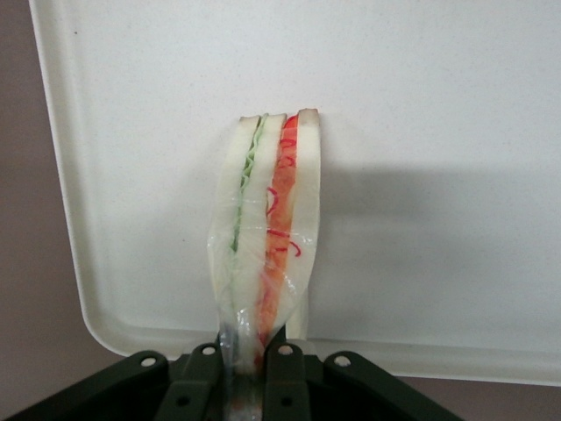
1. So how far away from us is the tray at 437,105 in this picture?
19.2 centimeters
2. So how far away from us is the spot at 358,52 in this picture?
18.7 centimeters
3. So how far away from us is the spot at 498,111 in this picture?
19.1 centimeters
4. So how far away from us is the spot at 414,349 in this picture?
23.7 centimeters
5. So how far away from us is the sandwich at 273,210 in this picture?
14.1 centimeters
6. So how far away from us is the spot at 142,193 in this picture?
22.0 centimeters
